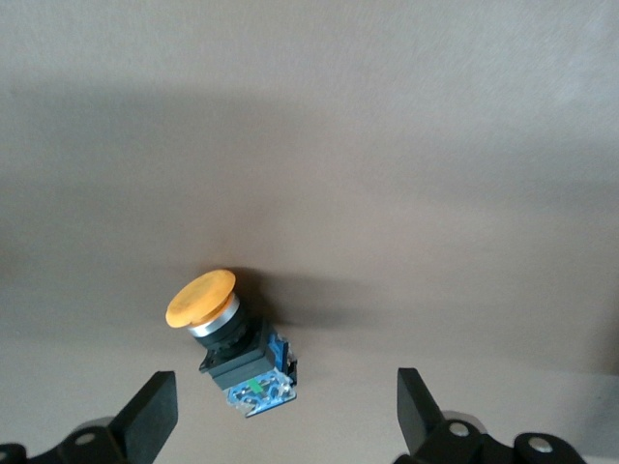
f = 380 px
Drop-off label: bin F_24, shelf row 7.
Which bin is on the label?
The label gives bin F_24.
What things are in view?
A push button switch with a yellow-orange cap and two black gripper fingers are in view on a plain pale surface.
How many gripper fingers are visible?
Two gripper fingers are visible.
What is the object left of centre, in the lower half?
It is a push button switch with a rounded yellow-orange cap and a black and blue body.
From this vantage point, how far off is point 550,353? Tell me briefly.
Its depth is about 22.4 centimetres.
